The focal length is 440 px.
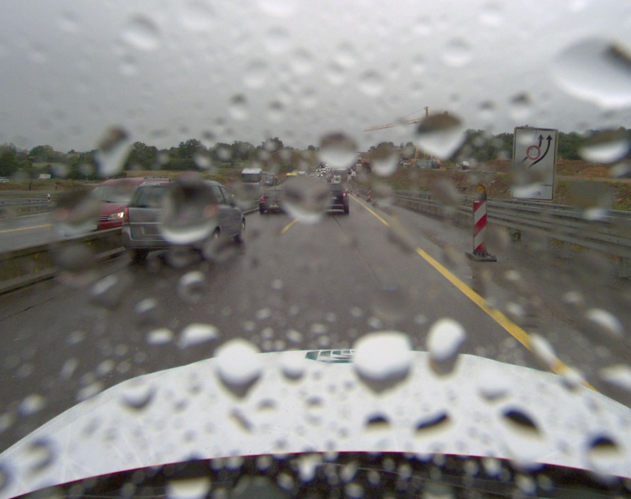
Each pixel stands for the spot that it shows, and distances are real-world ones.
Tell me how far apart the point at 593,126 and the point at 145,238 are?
11.3m

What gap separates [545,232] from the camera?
963 centimetres

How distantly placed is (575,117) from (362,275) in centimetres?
825

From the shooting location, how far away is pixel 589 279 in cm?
703

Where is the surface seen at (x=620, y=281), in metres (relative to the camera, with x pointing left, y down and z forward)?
(-4.84, 0.49, 6.98)

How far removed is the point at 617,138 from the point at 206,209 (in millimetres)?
10501

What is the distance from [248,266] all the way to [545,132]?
899 cm

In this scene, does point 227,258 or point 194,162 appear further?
point 227,258

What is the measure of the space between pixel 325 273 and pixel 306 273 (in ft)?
1.05

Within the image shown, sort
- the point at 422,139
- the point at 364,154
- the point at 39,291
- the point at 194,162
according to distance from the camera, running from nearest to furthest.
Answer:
the point at 39,291
the point at 194,162
the point at 422,139
the point at 364,154

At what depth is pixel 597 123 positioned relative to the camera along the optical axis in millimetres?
11128

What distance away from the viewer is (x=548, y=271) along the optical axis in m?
8.57

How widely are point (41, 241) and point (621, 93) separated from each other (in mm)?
13172

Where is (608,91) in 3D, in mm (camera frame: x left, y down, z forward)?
(-7671, -4052, 10813)

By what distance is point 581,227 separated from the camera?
8213 mm

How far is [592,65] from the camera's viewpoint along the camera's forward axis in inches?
426

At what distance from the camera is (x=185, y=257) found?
816 cm

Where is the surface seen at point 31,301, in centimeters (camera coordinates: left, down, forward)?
(436, 74, 725)

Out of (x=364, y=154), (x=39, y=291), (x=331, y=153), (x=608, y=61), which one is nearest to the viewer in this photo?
(x=39, y=291)

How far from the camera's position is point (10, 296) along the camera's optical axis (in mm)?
6925

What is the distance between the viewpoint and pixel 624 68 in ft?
34.3

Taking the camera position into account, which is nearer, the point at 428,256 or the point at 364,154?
the point at 428,256

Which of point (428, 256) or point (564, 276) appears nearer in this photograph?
point (564, 276)
